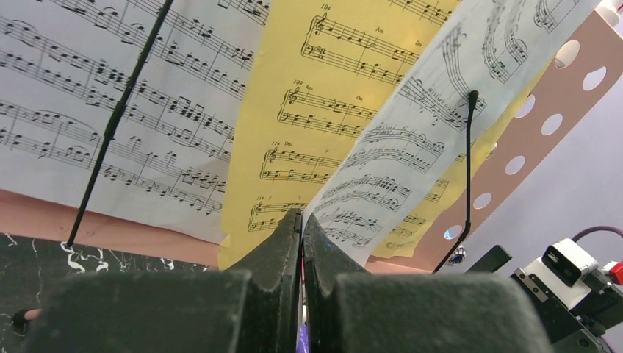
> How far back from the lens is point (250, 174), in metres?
0.193 metres
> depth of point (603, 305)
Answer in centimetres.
37.5 centimetres
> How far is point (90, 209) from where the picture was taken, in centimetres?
19.5 centimetres
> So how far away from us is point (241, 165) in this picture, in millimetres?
190 millimetres
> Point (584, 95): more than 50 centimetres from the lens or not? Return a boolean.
false
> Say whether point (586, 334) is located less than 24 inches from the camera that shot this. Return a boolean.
true
